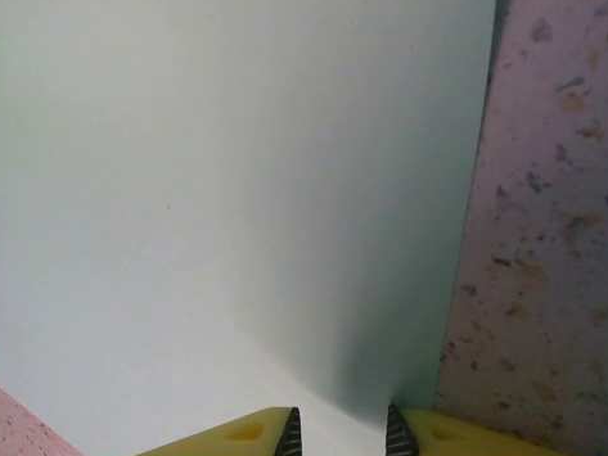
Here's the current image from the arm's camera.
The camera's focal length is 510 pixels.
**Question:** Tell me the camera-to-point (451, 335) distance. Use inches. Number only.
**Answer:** 3

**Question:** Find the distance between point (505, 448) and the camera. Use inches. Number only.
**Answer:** 3

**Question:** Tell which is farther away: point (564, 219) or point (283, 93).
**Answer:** point (283, 93)

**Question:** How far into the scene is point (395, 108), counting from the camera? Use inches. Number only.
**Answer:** 3

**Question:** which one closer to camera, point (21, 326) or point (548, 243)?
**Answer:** point (548, 243)

